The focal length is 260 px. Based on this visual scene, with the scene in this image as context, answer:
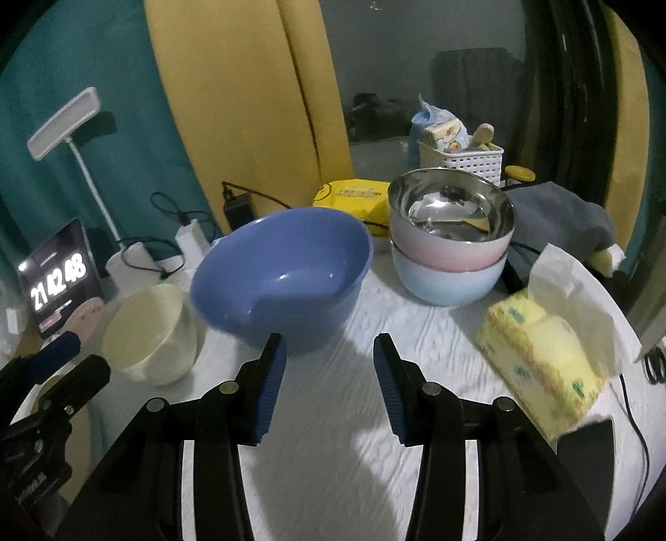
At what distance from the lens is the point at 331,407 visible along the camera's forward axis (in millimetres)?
184

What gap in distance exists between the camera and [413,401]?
0.071 m

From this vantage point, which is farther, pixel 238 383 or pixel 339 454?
pixel 339 454

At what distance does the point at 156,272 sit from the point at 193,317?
0.489 feet

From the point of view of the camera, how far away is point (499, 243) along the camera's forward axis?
6.22 inches

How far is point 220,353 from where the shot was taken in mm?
244

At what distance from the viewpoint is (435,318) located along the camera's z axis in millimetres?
228

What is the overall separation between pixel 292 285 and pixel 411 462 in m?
0.210

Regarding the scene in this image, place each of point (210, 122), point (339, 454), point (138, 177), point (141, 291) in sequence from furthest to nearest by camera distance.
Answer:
point (138, 177) > point (210, 122) > point (141, 291) > point (339, 454)

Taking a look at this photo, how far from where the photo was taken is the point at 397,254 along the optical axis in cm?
21.6

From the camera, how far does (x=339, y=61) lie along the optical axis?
1.430ft

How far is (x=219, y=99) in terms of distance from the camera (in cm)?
24.7

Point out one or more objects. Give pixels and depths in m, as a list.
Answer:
- large blue plastic bowl (283, 275): 0.286 m
- stacked bowls (452, 246): 0.163 m
- cream bowl (146, 333): 0.250 m
- white table (333, 437): 0.164 m

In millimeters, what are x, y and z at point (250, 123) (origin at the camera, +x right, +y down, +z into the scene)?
(-102, -190, 280)

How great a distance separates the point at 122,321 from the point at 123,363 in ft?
0.174

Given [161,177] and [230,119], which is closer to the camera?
[230,119]

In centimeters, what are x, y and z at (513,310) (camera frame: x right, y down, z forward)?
(13.6, 2.9, 15.3)

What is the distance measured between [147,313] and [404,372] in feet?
0.967
